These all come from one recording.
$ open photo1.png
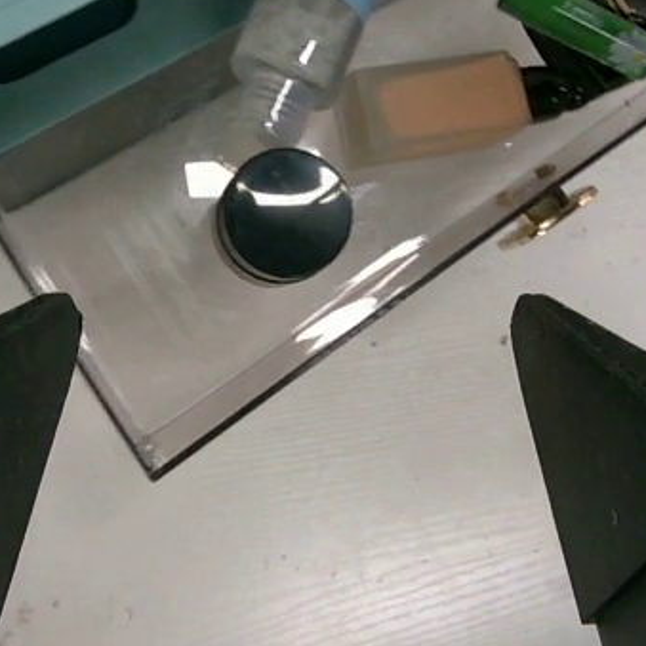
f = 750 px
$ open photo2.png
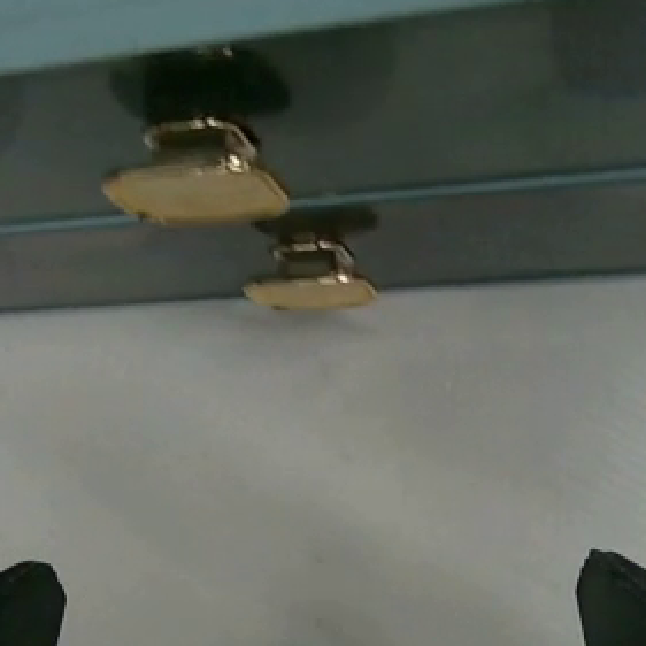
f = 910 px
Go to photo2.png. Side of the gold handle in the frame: left.
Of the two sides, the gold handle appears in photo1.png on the right.
